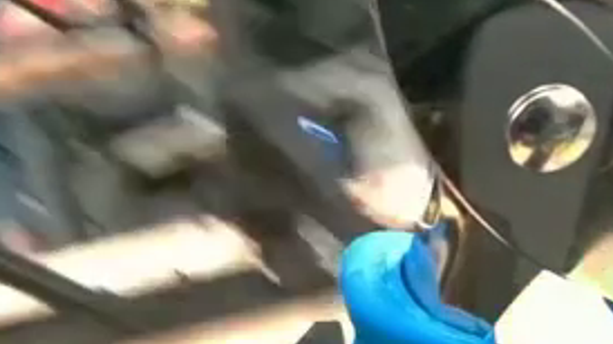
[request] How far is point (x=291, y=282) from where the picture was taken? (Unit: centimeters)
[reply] Close to 61.8 cm.
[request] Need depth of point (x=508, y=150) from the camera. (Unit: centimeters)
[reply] Depth: 8.3 cm.
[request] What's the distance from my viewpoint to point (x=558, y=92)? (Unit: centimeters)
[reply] Its depth is about 8.2 cm.
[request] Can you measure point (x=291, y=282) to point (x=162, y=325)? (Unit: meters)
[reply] That's roughly 0.114 m.
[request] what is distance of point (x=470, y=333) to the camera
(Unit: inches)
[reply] Maybe 3.2 in.
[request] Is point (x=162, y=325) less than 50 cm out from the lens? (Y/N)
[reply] N
